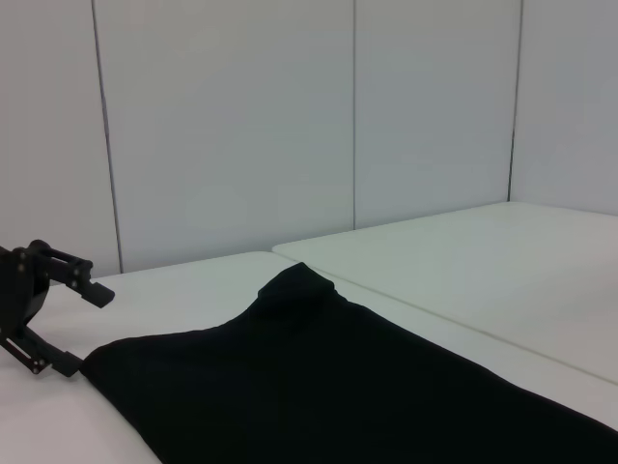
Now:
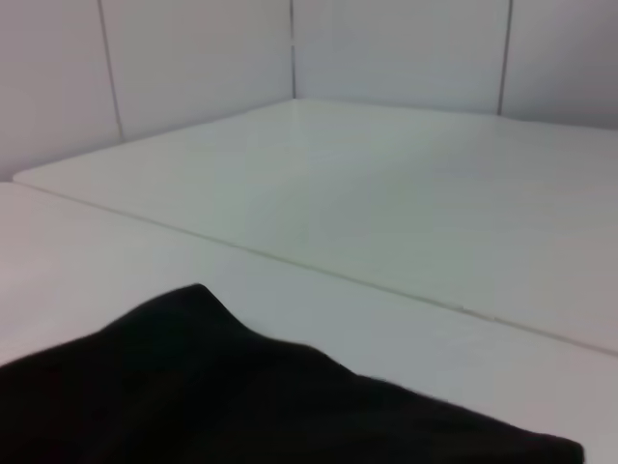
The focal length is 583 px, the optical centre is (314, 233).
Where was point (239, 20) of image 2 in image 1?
[467, 131]
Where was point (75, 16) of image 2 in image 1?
[336, 126]
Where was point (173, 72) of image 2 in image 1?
[404, 173]
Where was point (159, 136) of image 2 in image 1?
[385, 226]
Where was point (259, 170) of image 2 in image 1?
[478, 263]
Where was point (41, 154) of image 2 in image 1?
[293, 232]
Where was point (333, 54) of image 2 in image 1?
[554, 163]
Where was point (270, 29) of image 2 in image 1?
[494, 138]
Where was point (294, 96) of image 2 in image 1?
[508, 199]
